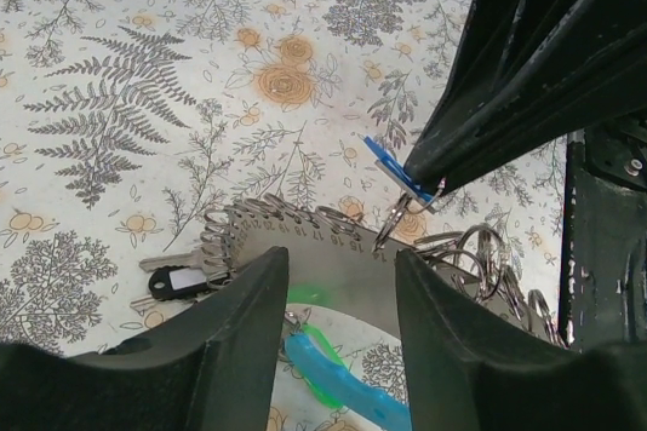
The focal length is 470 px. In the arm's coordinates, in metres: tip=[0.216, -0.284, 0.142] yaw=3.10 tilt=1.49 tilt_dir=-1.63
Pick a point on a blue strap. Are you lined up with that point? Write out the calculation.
Blue strap: at (381, 408)
Where the gripper would land if it went straight down: (292, 357)
Gap right in the image ≈ 0.045 m
Gap up in the image ≈ -0.024 m
Image right, in the arm's axes = (cos(yaw), sin(yaw)) = (cos(3.10), sin(3.10)) = (-0.999, 0.042)
Image up, in the arm's axes = (-sin(yaw), cos(yaw)) = (-0.042, -0.999)
Move = gap right × image right + gap up × image up = 0.045 × (-0.999, 0.042) + (-0.024) × (-0.042, -0.999) = (-0.044, 0.026) m
Goal = tip + move = (0.216, -0.284) + (-0.044, 0.026) = (0.172, -0.258) m
Distance to move = √((-0.044)² + 0.026²) = 0.051 m
Lined up (within 0.02 m)? 0.051 ≥ 0.02, so no
